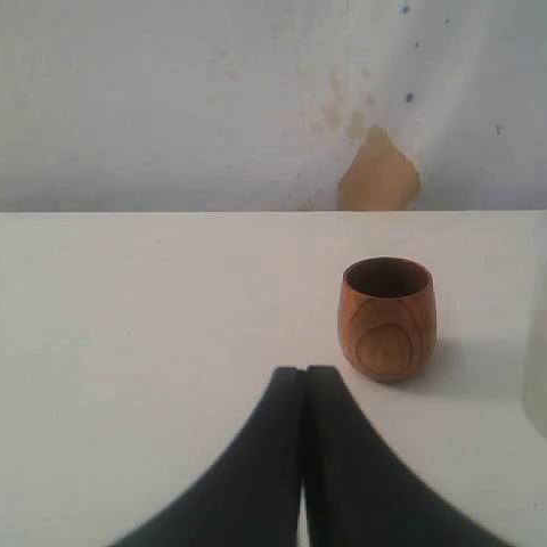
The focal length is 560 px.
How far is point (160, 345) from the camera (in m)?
0.48
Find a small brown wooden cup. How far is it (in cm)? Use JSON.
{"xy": [386, 312], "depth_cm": 39.5}
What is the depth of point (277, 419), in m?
0.09
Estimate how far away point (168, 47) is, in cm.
72.1
